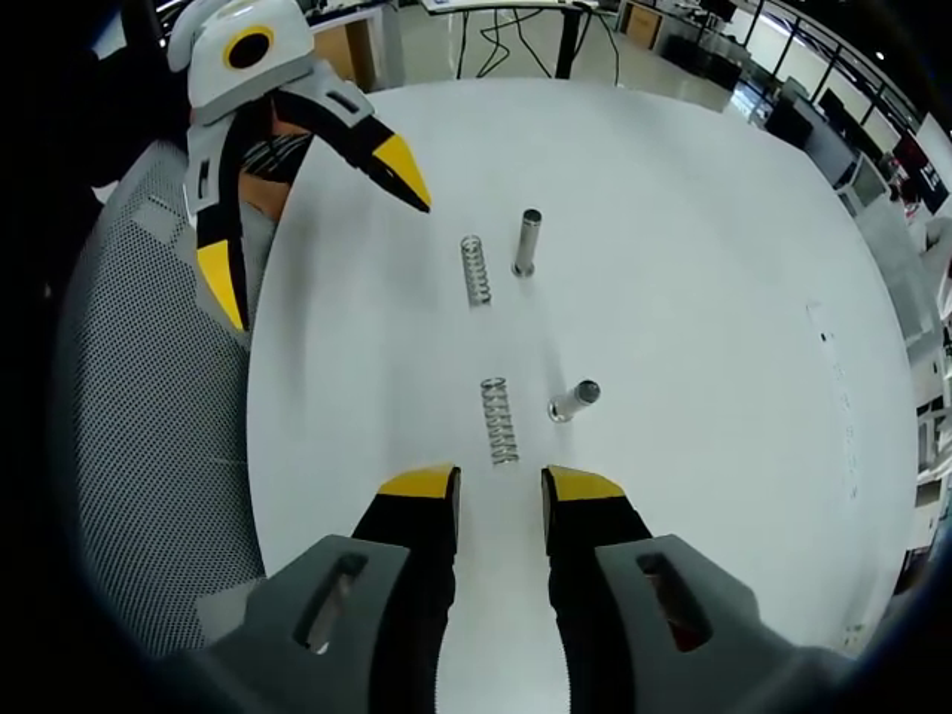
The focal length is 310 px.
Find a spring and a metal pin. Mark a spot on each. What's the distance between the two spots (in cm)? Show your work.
Spring: pixel (497, 415), depth ≈ 19.3 cm
Metal pin: pixel (524, 268), depth ≈ 22.8 cm
Gap across the image ≈ 10.3 cm
Depth gap = 22.8 − 19.3 = 3.5 cm
Distance = √(gap across the image² + depth gap²) = √(10.3² + 3.5²) = 10.9 cm
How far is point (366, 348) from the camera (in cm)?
20.8
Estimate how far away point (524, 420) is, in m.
0.192
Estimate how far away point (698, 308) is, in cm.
23.2
